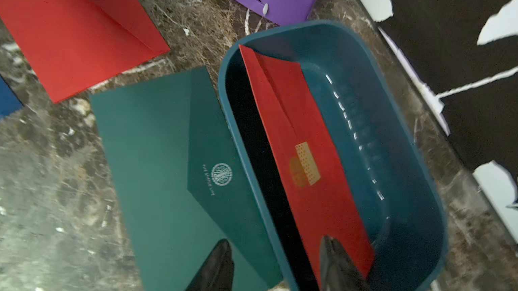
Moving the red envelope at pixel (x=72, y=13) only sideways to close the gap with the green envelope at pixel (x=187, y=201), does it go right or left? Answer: Right.
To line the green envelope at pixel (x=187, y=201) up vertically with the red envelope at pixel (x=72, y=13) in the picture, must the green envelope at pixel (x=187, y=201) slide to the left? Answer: Yes.
